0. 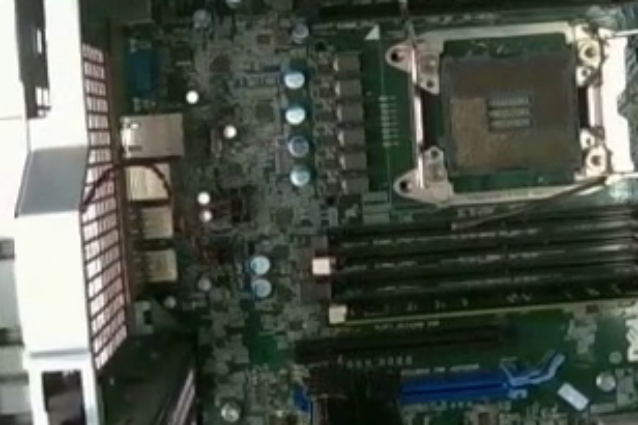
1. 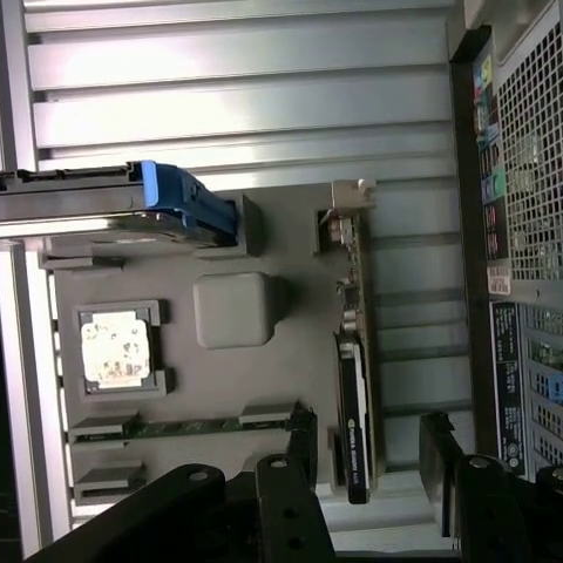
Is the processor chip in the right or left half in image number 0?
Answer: right
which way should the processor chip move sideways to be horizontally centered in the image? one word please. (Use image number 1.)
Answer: right
